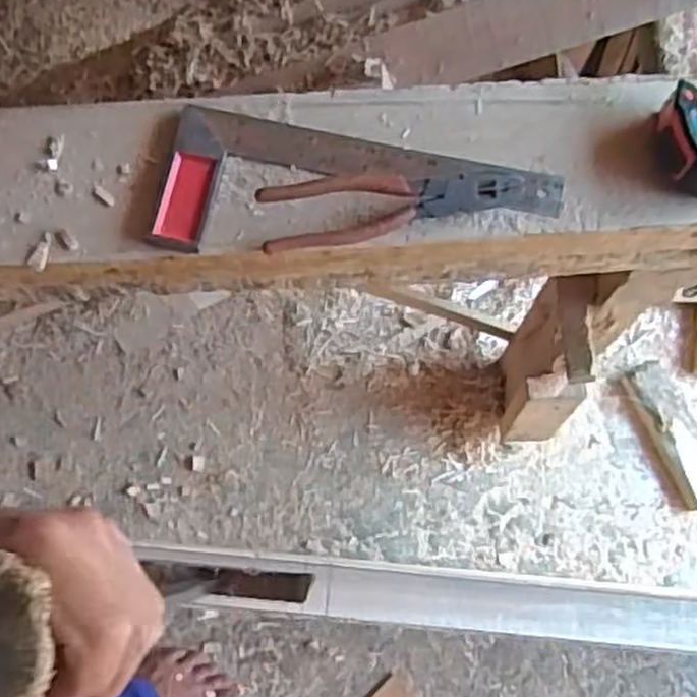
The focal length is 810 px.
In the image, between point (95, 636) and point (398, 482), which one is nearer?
point (95, 636)

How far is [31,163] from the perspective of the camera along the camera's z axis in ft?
2.067

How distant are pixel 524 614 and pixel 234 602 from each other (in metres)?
0.177

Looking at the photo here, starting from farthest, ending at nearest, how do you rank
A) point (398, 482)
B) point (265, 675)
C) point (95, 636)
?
point (398, 482)
point (265, 675)
point (95, 636)

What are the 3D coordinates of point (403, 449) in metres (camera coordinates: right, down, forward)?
(0.084, 0.161, 1.269)

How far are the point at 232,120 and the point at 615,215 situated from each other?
1.004 feet

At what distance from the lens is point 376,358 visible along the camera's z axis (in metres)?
1.313

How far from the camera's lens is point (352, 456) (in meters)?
1.263

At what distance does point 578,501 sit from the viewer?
127.3cm

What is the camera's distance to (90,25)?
124.3 centimetres

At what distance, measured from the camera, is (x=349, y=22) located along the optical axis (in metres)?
0.886

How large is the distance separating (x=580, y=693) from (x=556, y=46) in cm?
87.4

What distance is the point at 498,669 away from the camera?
3.863 feet

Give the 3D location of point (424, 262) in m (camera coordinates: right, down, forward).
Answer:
(0.061, -0.068, 0.675)

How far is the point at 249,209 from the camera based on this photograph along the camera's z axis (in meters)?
0.629

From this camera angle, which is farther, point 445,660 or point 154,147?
point 445,660

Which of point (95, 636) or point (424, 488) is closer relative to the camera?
point (95, 636)

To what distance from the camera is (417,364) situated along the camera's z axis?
1.313 meters

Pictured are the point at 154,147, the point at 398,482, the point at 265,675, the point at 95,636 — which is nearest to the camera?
the point at 95,636

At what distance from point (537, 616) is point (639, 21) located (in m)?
0.611

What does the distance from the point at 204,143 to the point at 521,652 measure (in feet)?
2.954

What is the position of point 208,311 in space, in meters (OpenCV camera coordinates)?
(-0.229, -0.055, 1.308)

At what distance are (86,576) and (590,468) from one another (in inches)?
43.75
